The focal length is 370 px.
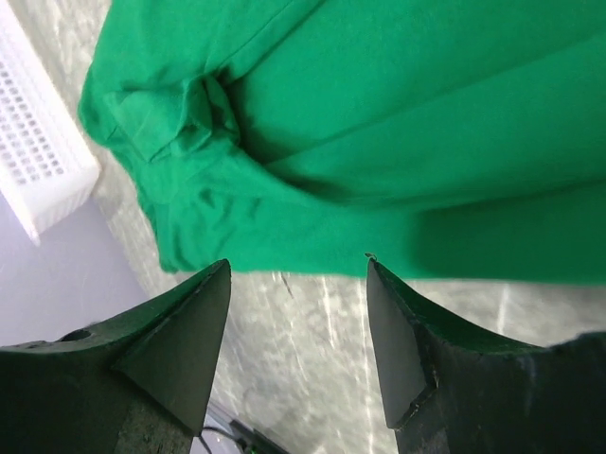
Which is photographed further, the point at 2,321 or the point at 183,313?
the point at 2,321

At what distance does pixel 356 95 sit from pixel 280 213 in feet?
0.29

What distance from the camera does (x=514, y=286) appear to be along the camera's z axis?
5.37 inches

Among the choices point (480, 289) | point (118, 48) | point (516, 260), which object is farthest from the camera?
point (118, 48)

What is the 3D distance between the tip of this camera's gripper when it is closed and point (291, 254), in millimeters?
77

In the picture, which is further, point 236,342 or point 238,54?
point 236,342

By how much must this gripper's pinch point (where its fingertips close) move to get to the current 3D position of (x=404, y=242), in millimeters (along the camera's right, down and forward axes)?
(46, -11, 11)

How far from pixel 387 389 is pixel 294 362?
223mm

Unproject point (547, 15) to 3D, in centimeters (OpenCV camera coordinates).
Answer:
(6.0, -5.3, 9.3)

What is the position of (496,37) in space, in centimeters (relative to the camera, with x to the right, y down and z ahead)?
(5.3, -5.3, 10.4)

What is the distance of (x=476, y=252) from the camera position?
0.450 ft

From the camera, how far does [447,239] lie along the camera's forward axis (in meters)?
0.14

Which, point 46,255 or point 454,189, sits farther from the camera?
point 46,255

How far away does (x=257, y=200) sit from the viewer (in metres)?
0.22

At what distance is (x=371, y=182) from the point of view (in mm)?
154

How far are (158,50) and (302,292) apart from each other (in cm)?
18.1

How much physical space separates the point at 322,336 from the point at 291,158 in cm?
13.6

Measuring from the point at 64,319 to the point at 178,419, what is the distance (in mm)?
687

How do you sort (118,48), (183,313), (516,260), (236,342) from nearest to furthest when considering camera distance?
(183,313) < (516,260) < (118,48) < (236,342)

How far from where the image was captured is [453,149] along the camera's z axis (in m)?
0.12

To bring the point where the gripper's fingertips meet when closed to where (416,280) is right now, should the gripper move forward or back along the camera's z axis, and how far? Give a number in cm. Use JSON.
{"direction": "forward", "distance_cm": 1.9}

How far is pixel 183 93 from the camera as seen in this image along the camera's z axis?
20.2 cm

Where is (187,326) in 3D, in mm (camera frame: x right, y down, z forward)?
(-33, 27, 99)

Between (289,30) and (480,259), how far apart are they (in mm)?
120

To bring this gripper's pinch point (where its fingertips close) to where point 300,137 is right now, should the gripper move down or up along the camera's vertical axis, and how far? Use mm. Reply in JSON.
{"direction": "up", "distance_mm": 60}

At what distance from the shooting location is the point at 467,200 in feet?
0.43

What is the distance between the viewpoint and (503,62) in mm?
105
